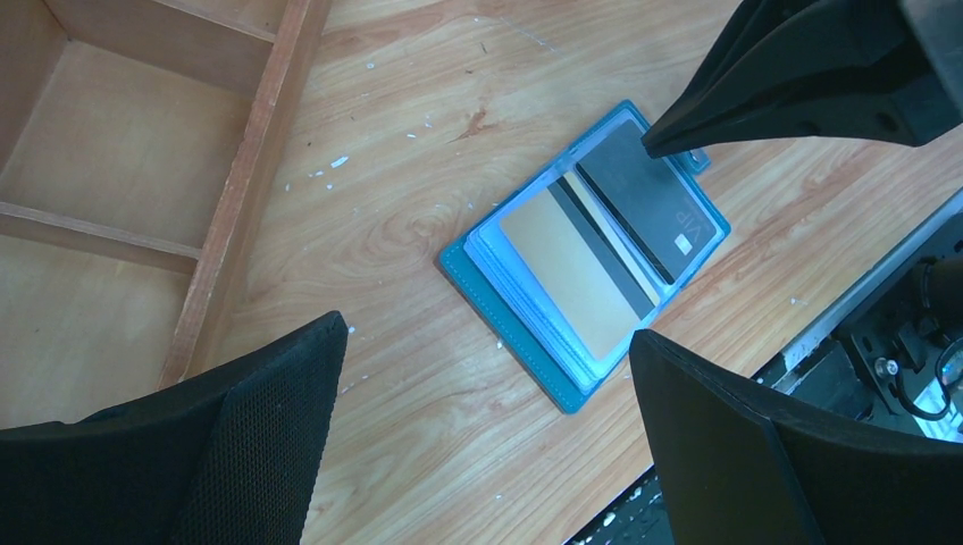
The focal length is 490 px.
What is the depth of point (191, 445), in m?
0.074
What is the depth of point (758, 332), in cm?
30.0
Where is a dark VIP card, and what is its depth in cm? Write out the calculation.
Location: (633, 182)
Endpoints: (602, 142), (693, 258)
Size in pixels = √((693 − 602)² + (258 − 142)²) = 147 px
True size ≈ 8.4 cm
Depth = focal length × true size / size in pixels = 490 × 8.4 / 147 = 28.0 cm
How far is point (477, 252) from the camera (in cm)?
23.4
